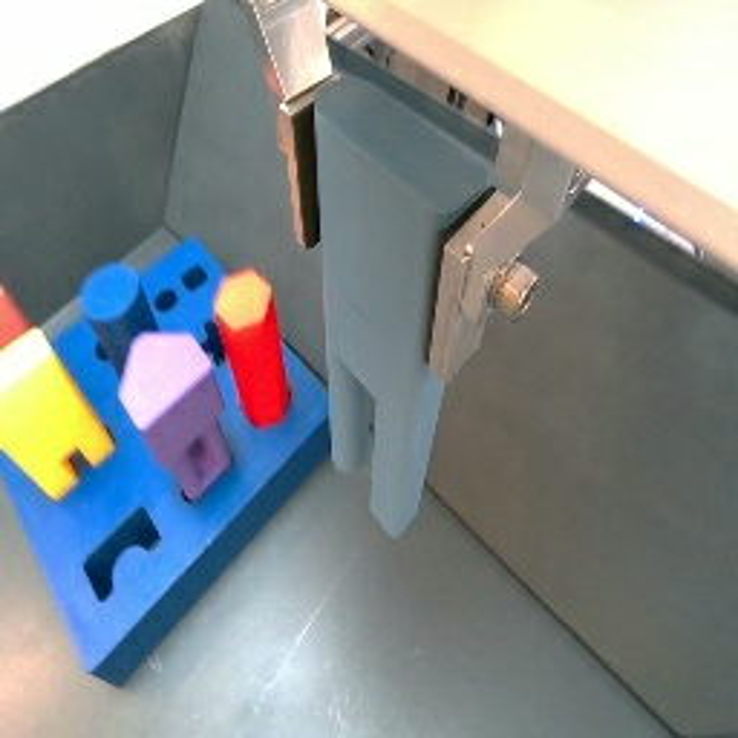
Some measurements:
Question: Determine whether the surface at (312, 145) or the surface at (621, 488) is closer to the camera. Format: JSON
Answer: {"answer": "surface at (312, 145)"}

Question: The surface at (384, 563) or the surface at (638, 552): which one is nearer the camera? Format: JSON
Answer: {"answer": "surface at (638, 552)"}

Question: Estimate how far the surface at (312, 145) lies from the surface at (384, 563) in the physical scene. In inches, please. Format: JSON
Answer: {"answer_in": 12.0}

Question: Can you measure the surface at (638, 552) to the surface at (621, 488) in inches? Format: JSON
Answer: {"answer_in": 1.4}

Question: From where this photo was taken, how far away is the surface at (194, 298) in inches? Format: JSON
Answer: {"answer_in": 17.6}

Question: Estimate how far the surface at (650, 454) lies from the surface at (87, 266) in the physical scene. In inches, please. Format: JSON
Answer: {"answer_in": 22.4}

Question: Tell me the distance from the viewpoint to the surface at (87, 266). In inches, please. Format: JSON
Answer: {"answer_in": 20.0}

